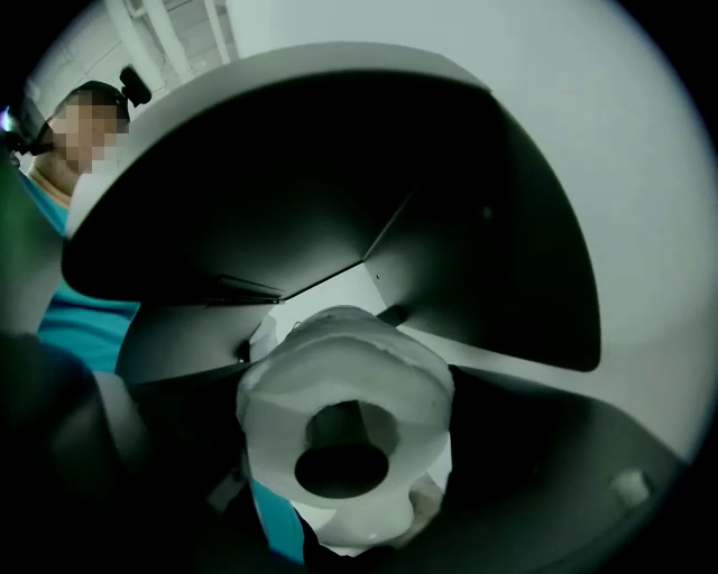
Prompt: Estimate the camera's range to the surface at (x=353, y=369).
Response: about 0.068 m

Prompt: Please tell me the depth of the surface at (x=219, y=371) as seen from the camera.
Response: about 0.073 m

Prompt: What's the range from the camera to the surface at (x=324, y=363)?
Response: about 0.070 m

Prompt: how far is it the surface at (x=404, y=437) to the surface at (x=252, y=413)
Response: about 0.071 m

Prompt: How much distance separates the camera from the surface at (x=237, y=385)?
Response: about 0.073 m

